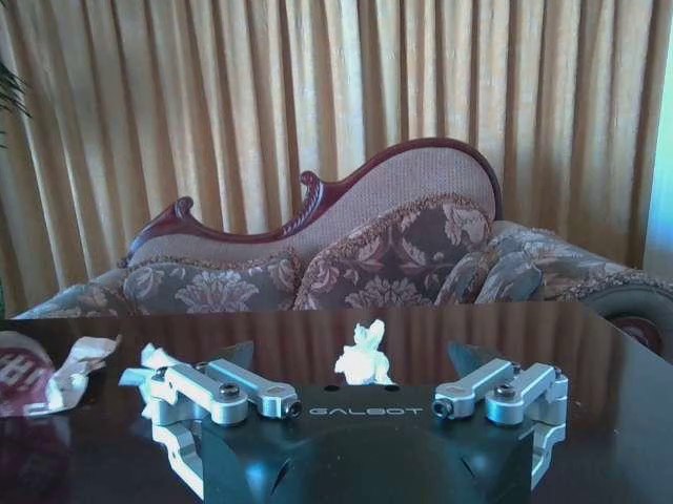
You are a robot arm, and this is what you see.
Taking depth into account, the crumpled white paper at column 365, row 355 and the surface at column 201, row 15 are 2.3 m apart.
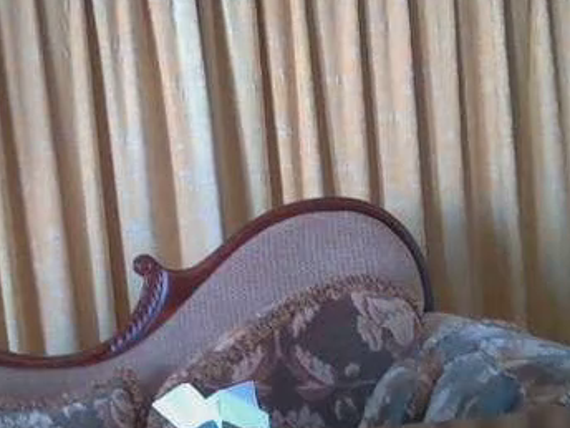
Taking depth into account, the surface at column 7, row 120 and the surface at column 126, row 390 are 1.2 m apart.
